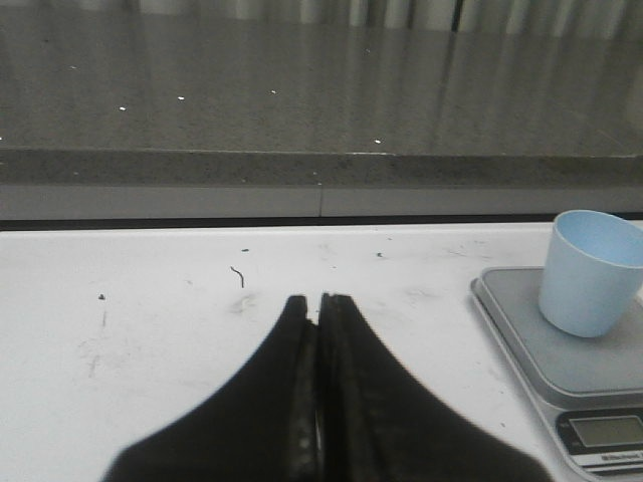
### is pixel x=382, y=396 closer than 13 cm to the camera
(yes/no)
yes

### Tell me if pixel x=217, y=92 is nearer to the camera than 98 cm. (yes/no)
yes

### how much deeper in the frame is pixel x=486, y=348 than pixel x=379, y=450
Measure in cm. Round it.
~38 cm

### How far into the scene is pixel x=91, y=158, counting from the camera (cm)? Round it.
~50 cm

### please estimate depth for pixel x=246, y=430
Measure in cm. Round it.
~6 cm

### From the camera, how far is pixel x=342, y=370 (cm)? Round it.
~8 cm

